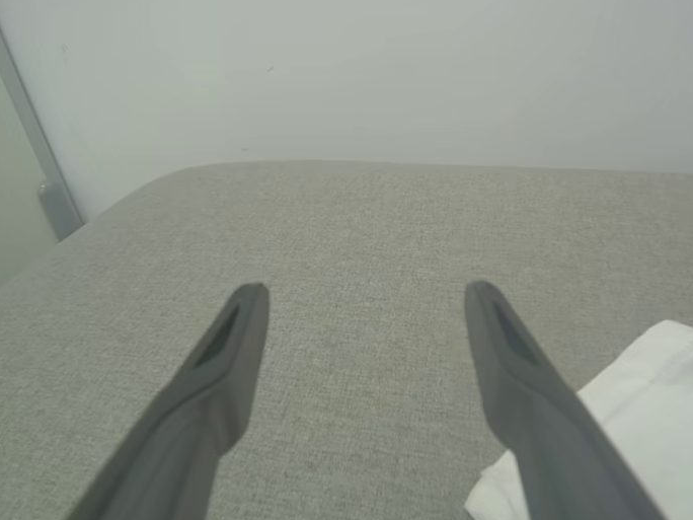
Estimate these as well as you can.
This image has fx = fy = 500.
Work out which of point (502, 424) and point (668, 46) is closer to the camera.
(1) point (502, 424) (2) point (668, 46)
(1)
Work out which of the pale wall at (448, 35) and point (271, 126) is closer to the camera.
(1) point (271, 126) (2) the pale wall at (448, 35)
(2)
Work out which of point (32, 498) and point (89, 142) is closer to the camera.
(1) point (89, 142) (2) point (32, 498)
(2)
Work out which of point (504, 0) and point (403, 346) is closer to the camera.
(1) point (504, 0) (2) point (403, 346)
(2)
